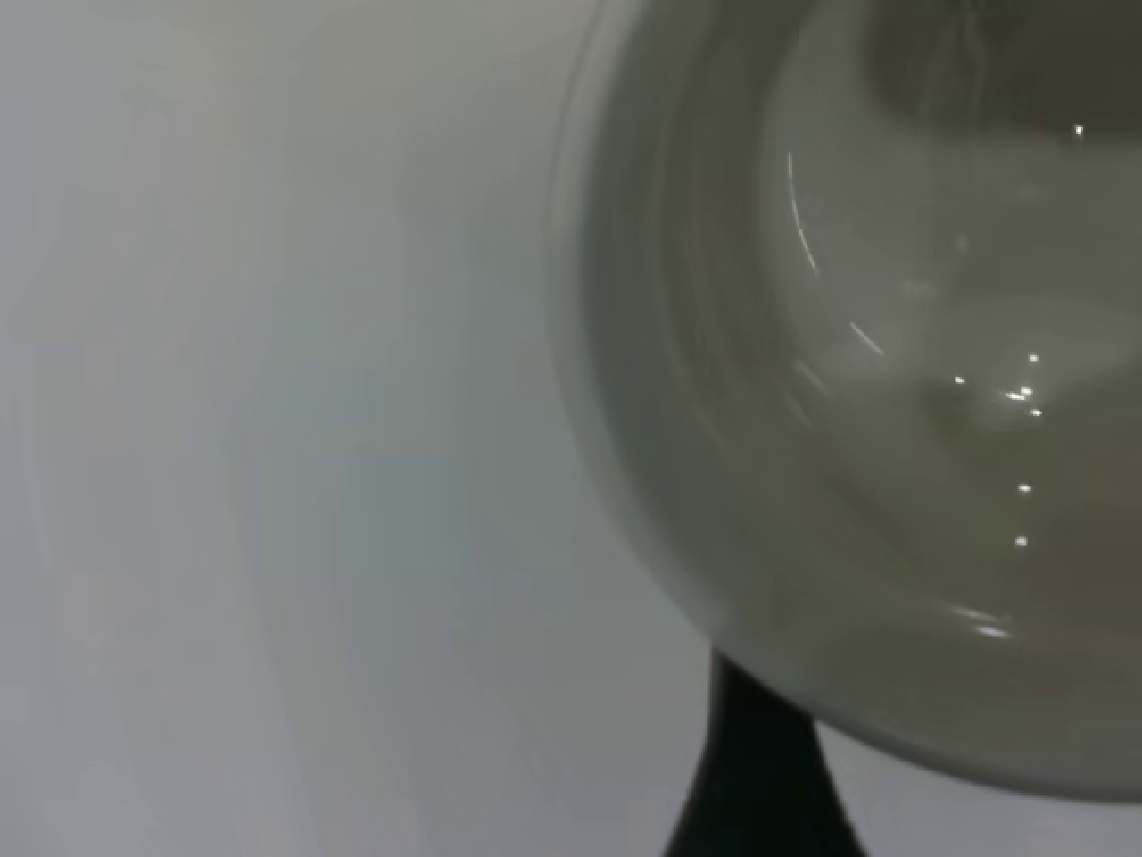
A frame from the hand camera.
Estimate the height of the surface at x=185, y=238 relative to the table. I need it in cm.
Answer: 0.0 centimetres
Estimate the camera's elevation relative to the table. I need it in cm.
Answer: 18.7 centimetres
